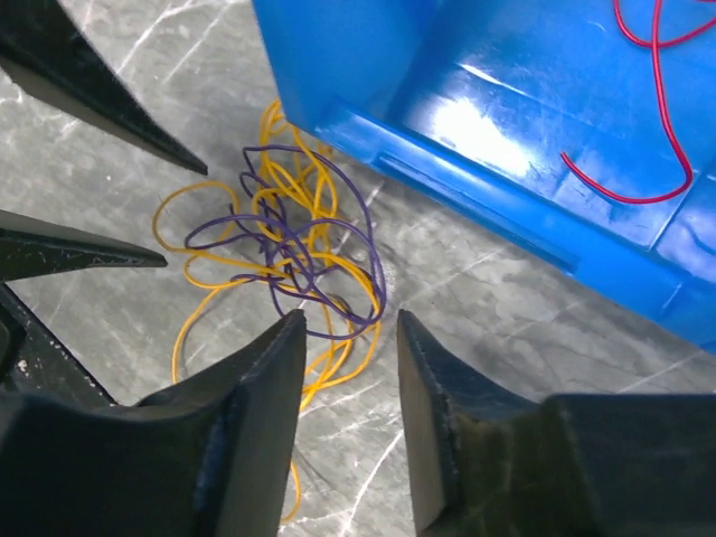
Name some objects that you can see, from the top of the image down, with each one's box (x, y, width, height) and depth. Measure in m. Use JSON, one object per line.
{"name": "blue plastic bin", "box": [254, 0, 462, 351], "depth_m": 0.190}
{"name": "yellow cable", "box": [152, 101, 232, 421], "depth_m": 0.222}
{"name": "purple cable", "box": [185, 144, 202, 197], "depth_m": 0.227}

